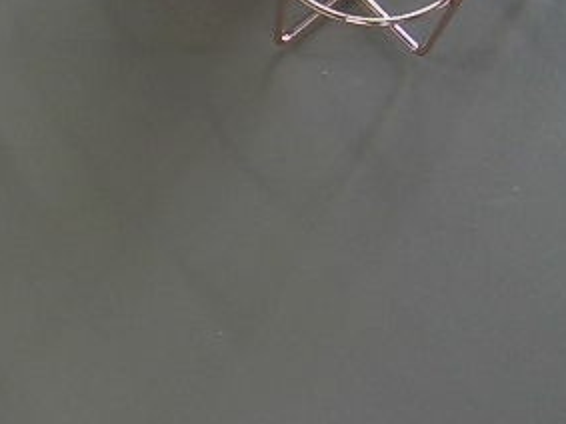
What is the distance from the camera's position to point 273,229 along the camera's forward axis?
1.285 feet

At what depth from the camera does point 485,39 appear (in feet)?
1.36

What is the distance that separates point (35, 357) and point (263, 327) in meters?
0.09

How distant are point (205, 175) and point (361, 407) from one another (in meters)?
0.11

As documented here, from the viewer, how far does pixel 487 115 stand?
1.340ft

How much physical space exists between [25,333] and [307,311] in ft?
0.38

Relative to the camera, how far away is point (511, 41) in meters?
0.42

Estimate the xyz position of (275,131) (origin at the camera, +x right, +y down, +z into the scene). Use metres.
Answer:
(-0.004, -0.035, 0.401)

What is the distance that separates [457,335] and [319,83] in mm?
120

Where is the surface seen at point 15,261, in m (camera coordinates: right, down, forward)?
(-0.112, 0.021, 0.382)

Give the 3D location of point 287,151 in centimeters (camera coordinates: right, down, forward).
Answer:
(0.2, -2.6, 39.9)

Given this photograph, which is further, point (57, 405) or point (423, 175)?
point (423, 175)

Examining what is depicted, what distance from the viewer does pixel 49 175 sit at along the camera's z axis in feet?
1.28

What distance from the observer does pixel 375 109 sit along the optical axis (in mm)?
406

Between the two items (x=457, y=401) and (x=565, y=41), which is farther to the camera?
(x=565, y=41)

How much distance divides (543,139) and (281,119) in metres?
0.11

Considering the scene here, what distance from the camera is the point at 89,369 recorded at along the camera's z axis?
37.4cm

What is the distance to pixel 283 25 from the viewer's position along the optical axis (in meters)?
0.40

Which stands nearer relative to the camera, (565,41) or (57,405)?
(57,405)

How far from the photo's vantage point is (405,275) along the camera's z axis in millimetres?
391

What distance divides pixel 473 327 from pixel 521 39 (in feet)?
0.42
